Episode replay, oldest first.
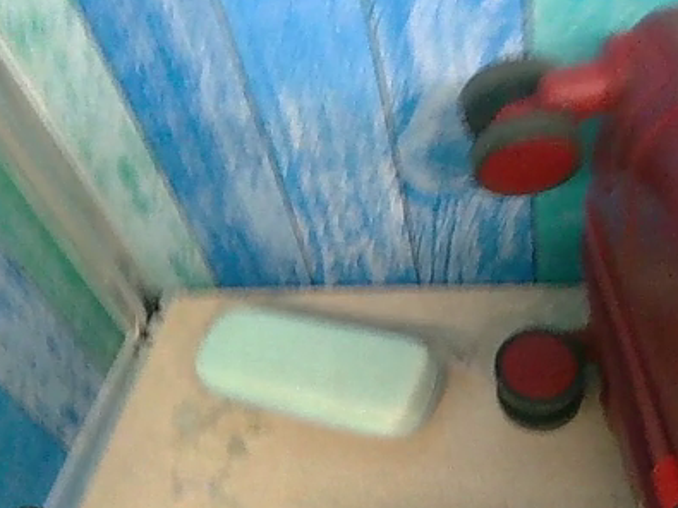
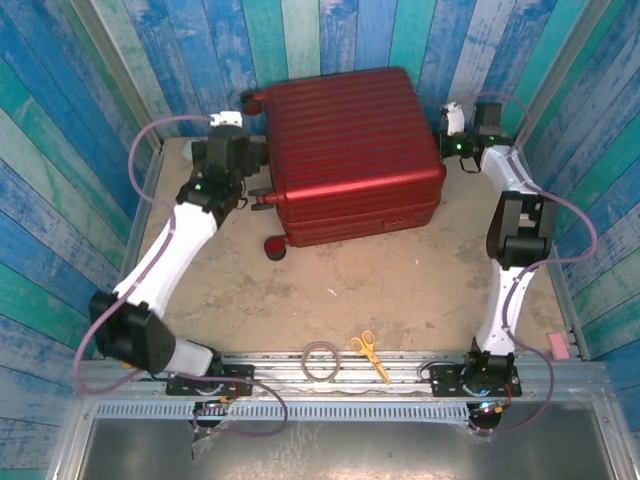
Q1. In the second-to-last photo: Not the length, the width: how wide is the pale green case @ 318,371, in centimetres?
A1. 7.6 centimeters

